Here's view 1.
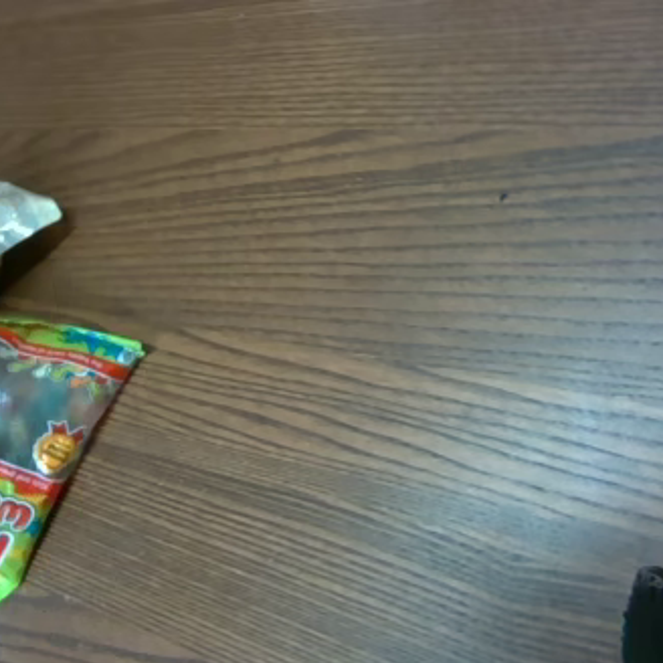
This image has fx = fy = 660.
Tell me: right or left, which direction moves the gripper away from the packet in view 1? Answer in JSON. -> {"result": "right"}
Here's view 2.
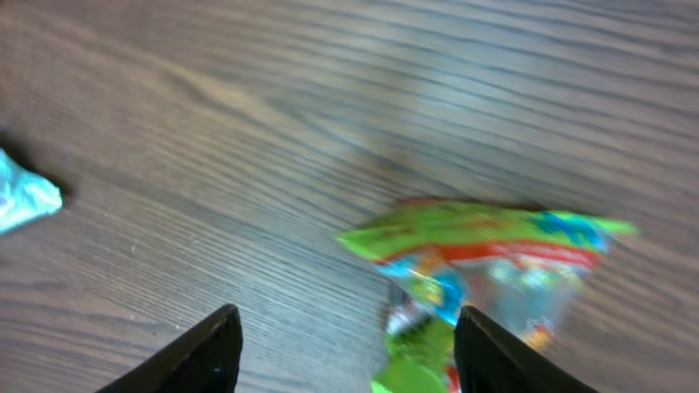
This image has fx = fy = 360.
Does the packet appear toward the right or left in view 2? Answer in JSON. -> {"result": "right"}
